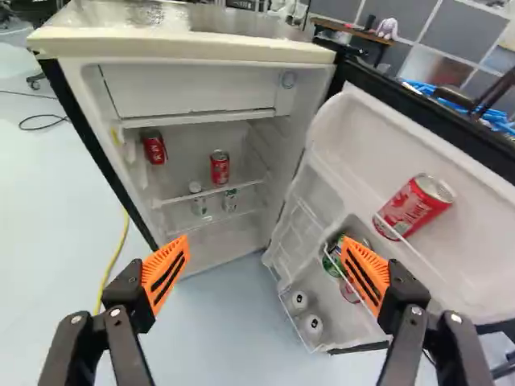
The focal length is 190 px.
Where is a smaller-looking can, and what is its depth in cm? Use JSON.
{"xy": [219, 157], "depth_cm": 57.0}
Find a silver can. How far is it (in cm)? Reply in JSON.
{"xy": [199, 208], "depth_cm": 71.3}
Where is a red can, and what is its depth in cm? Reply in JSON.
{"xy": [426, 196], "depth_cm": 24.5}
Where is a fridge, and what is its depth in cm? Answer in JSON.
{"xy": [323, 136], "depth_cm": 38.7}
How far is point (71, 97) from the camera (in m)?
0.244
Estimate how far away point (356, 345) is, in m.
0.462
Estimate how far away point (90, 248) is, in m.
0.812
